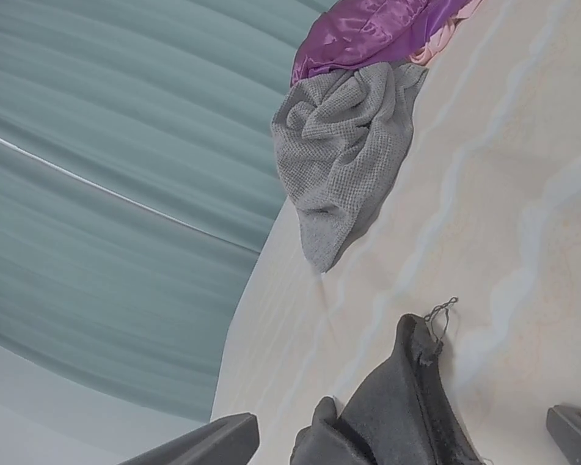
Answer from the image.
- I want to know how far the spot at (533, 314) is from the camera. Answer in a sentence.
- The distance from the camera to the spot at (533, 314) is 8.4 cm.
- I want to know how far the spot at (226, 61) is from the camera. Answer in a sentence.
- The distance from the camera to the spot at (226, 61) is 140.4 cm.
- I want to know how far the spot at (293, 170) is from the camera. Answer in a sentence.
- The distance from the camera to the spot at (293, 170) is 32.9 cm.
